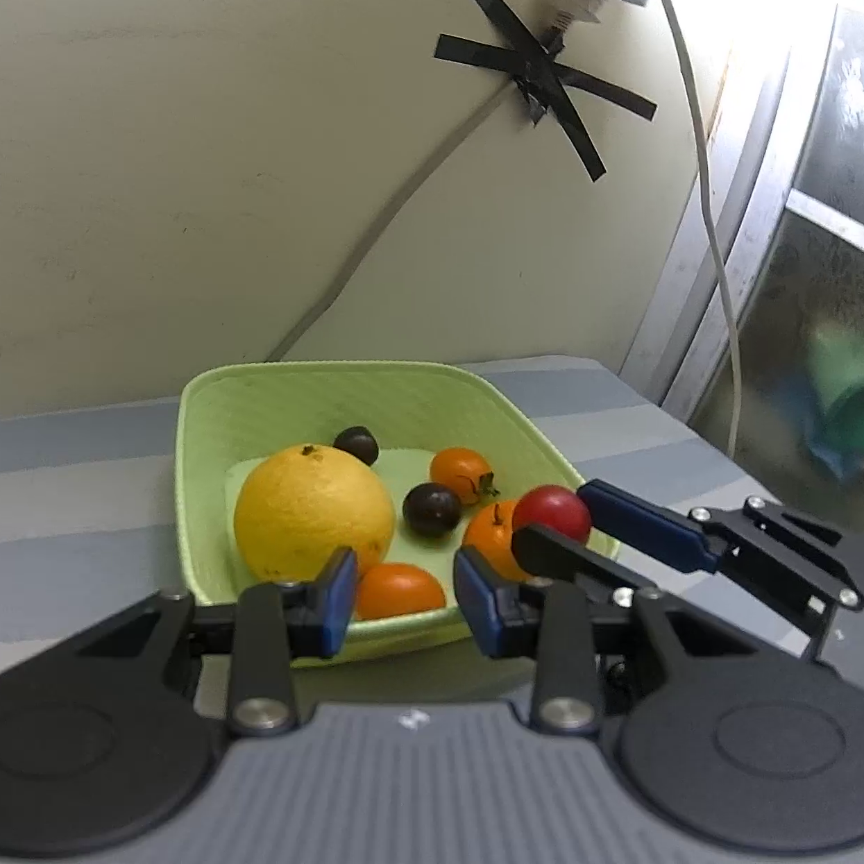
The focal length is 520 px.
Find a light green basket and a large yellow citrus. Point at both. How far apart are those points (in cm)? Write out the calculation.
Light green basket: pixel (241, 414), depth ≈ 26.9 cm
Large yellow citrus: pixel (306, 502), depth ≈ 18.2 cm
Gap in the image plane ≈ 6.5 cm
Depth gap = 26.9 - 18.2 = 8.7 cm
Distance = √(gap in the image plane² + depth gap²) = √(6.5² + 8.7²) = 10.9 cm
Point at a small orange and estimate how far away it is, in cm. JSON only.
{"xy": [464, 470], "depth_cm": 26.5}
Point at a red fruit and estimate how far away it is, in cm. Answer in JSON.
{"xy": [549, 505], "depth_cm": 17.3}
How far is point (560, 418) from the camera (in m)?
0.397
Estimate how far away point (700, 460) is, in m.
0.383
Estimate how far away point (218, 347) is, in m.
0.330
